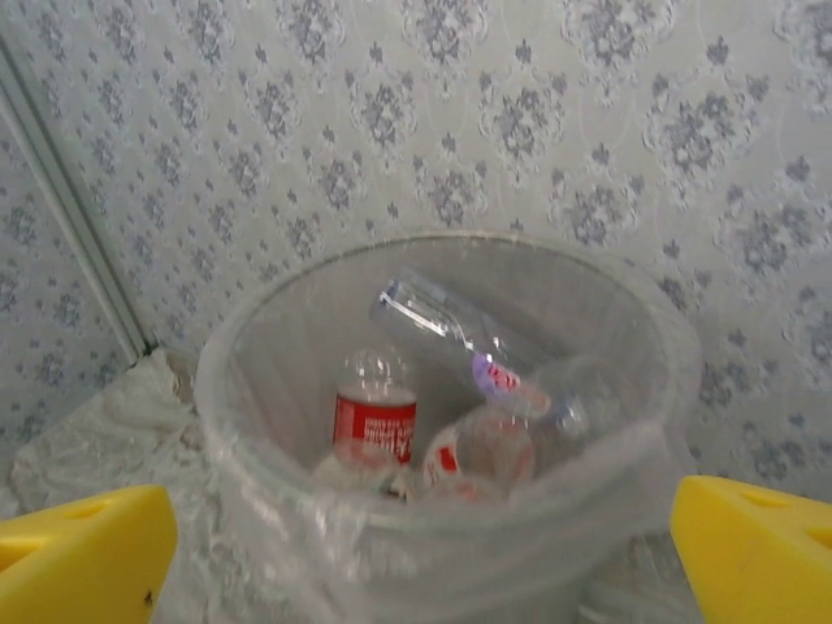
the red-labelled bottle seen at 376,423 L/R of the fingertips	left
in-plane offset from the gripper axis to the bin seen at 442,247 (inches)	right 0.8; down 2.1
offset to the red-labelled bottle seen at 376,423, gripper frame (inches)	left 1.2; down 6.6; forward 9.5
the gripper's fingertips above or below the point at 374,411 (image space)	below
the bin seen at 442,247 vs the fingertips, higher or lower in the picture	higher
